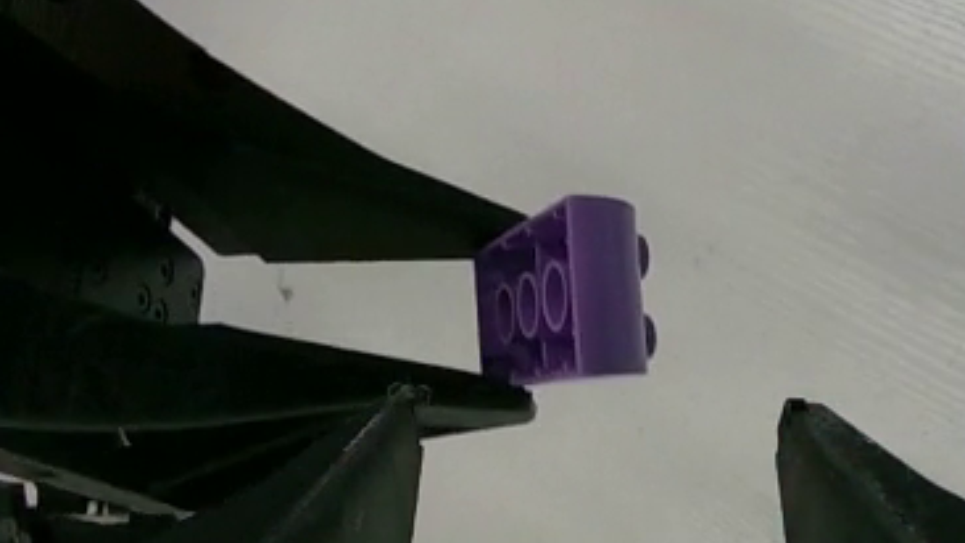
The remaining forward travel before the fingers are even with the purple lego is 38 mm.
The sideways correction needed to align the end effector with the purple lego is 7 mm left.
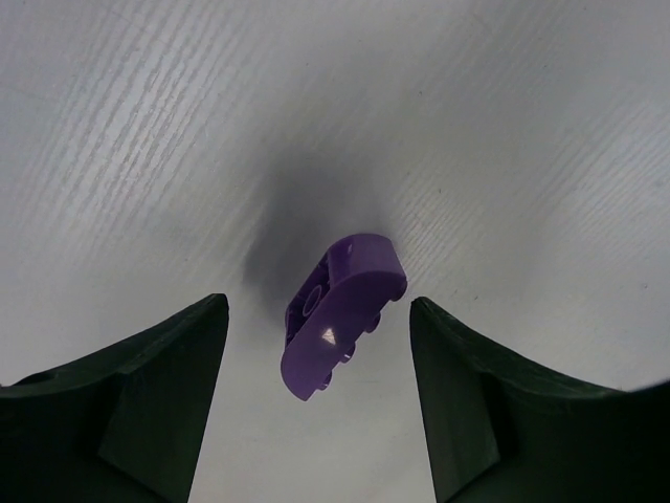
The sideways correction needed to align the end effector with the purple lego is 9 mm right.
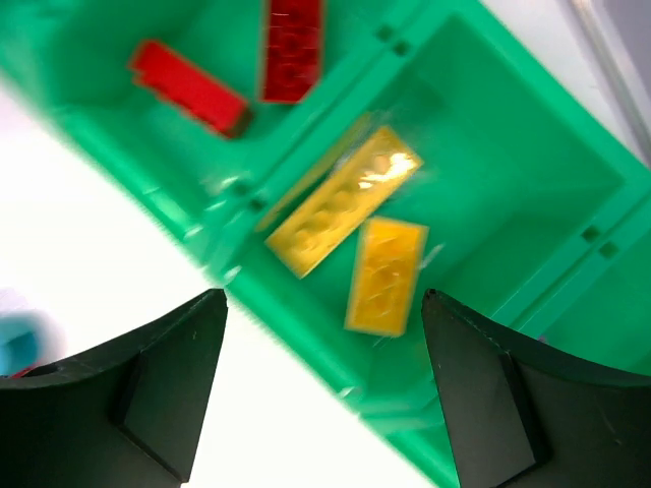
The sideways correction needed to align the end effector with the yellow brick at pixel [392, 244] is 38 mm right.
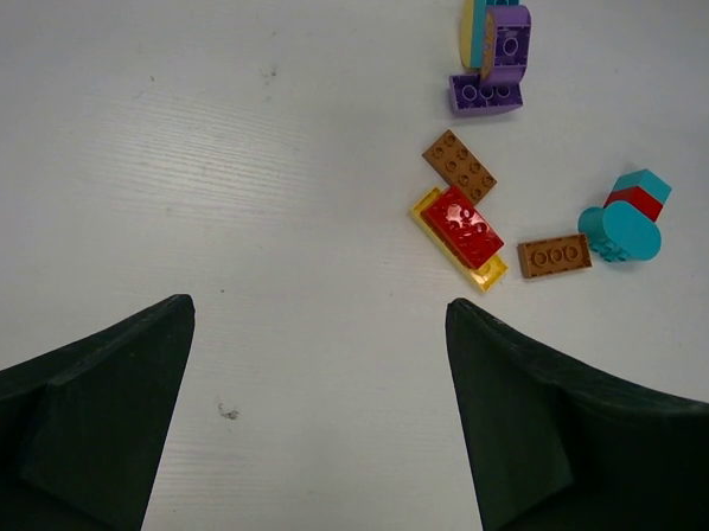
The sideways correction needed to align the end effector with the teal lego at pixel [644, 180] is 279 mm right.
